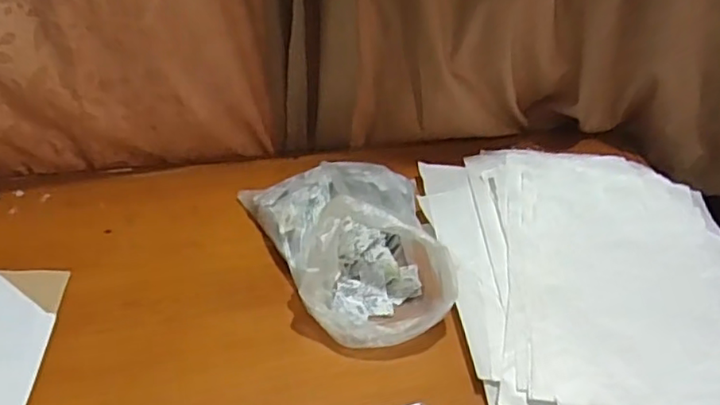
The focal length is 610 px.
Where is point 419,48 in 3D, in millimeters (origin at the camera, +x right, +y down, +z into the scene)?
(74, -193, 774)

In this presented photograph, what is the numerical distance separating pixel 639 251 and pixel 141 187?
2.016ft

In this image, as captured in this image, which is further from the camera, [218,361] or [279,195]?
[279,195]

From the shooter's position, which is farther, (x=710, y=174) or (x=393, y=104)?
(x=710, y=174)

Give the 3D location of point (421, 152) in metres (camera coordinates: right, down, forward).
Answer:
(0.088, -0.072, 0.878)

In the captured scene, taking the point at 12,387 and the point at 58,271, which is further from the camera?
the point at 58,271

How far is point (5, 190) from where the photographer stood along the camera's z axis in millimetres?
759

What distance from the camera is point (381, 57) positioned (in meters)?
0.80

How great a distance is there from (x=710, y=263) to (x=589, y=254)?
0.14 metres

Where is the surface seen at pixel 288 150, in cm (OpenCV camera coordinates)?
(-10.1, -7.3, 86.6)

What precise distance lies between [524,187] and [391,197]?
7.46 inches

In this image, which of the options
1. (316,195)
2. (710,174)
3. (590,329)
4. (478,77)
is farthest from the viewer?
(710,174)

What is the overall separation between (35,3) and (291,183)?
0.32m

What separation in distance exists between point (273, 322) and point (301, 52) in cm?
32.6

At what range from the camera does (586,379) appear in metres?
0.58

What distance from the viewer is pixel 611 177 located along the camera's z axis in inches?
31.97

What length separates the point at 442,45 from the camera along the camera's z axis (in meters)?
0.76

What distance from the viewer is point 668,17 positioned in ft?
2.57

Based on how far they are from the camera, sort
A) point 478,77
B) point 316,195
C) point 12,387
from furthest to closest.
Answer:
point 478,77 → point 316,195 → point 12,387

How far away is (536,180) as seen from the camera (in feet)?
2.62

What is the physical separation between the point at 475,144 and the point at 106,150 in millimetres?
501

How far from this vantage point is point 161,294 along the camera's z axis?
0.66 metres

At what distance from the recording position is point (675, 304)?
0.66 m
